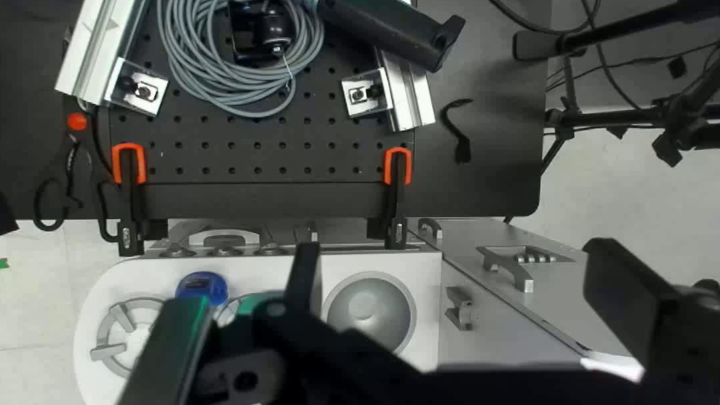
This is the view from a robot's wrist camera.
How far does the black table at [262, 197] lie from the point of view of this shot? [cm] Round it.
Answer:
About 70 cm from the camera.
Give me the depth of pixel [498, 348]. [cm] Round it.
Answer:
Looks like 62 cm.
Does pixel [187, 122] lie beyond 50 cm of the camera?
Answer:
Yes.
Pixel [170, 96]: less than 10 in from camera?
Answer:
No.
